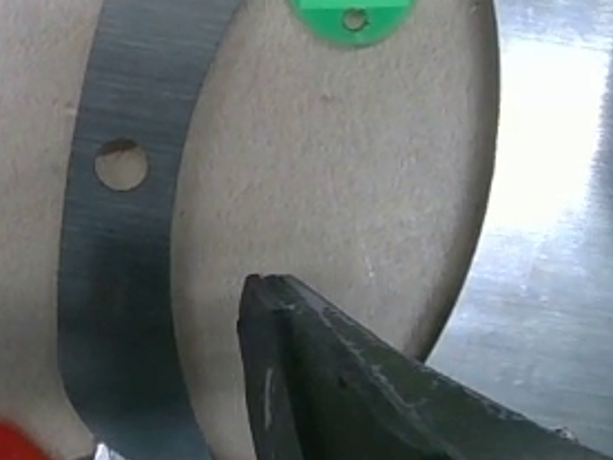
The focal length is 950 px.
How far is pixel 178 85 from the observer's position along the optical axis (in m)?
0.161

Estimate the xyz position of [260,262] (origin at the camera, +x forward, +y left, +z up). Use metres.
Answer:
(0.174, 0.009, -0.006)

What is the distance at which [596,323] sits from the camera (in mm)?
182

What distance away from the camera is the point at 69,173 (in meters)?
0.164

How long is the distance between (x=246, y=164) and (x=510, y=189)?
0.044m

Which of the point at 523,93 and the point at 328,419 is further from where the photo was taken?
the point at 523,93

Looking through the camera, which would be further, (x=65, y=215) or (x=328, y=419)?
(x=65, y=215)

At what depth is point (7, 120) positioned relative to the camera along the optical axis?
0.527 feet

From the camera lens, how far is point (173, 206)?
167 mm

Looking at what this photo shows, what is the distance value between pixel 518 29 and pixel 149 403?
0.302 ft

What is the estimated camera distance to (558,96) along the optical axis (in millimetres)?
169

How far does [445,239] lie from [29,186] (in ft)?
0.242

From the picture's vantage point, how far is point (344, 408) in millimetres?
104

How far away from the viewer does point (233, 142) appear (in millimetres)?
167

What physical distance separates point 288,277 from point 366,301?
1.5cm

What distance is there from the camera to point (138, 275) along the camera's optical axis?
0.170 metres

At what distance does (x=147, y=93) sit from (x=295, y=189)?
31 millimetres

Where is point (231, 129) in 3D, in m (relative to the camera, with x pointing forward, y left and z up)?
(0.166, 0.013, 0.017)

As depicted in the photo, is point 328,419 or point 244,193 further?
point 244,193

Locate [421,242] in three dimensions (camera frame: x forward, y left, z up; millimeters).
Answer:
(176, -19, -2)

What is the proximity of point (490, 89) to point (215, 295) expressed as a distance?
59 mm
